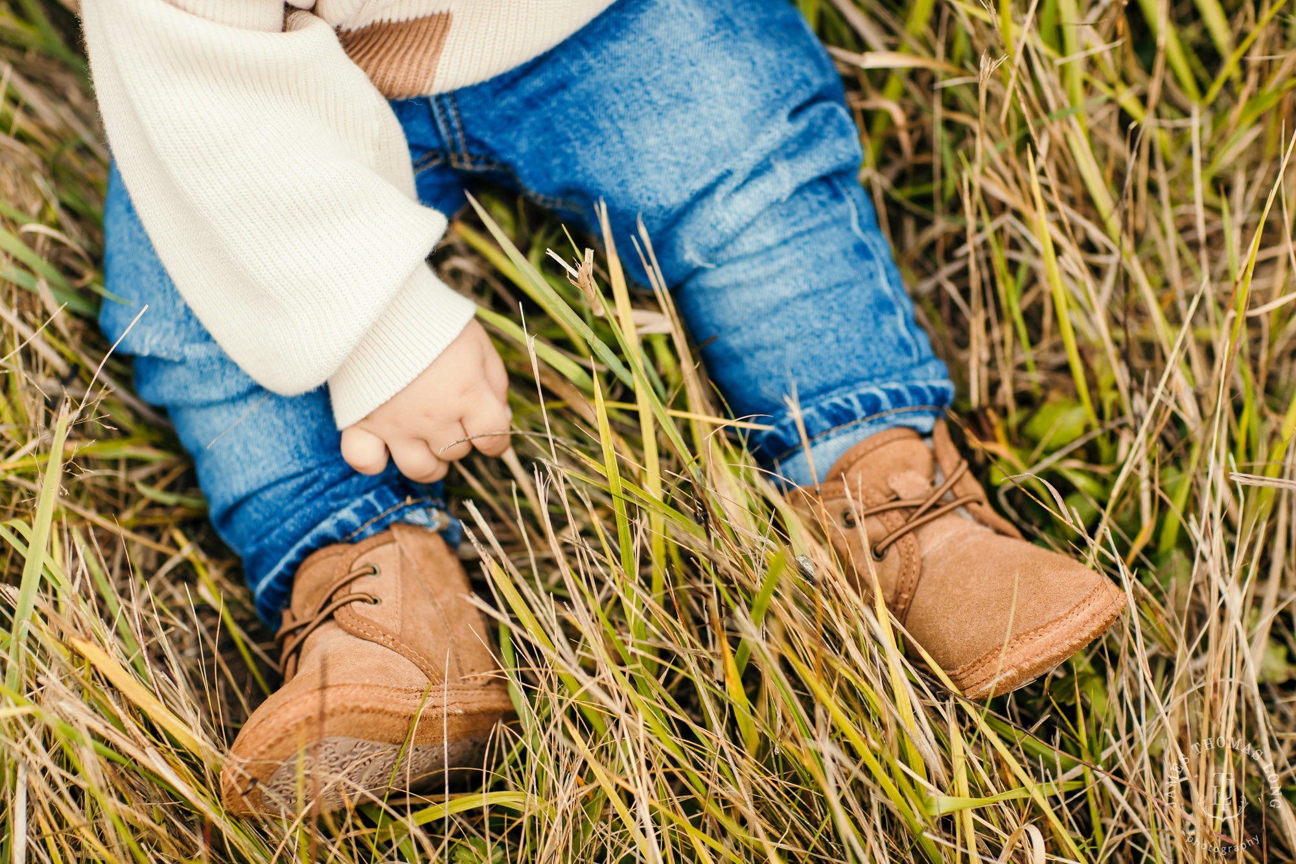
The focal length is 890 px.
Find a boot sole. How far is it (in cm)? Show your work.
Location: (358, 750)
Endpoints: (220, 778), (510, 713)
Size in pixels = √((510 - 220)² + (778 - 713)²) = 297 px
True size ≈ 9.2 cm
Distance from the camera = focal length · true size / size in pixels = 890 · 9.2 / 297 = 27.6 cm
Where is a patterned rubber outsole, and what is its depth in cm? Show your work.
Location: (361, 770)
Endpoints: (260, 789), (483, 750)
Size in pixels = √((483 - 260)² + (789 - 750)²) = 226 px
True size ≈ 7.1 cm
Distance from the camera = focal length · true size / size in pixels = 890 · 7.1 / 226 = 28.0 cm
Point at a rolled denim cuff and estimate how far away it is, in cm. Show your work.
Location: (347, 532)
Endpoints: (249, 584), (438, 496)
Size in pixels = √((438 - 249)² + (584 - 496)²) = 208 px
True size ≈ 7.9 cm
Distance from the camera = focal length · true size / size in pixels = 890 · 7.9 / 208 = 33.8 cm
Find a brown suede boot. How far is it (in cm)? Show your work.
Location: (956, 564)
Endpoints: (834, 466), (1068, 655)
Size in pixels = √((1068 - 834)² + (655 - 466)²) = 301 px
True size ≈ 10.2 cm
Distance from the camera = focal length · true size / size in pixels = 890 · 10.2 / 301 = 30.2 cm
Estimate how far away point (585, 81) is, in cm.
32.8
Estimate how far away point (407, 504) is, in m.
0.342
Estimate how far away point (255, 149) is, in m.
0.275
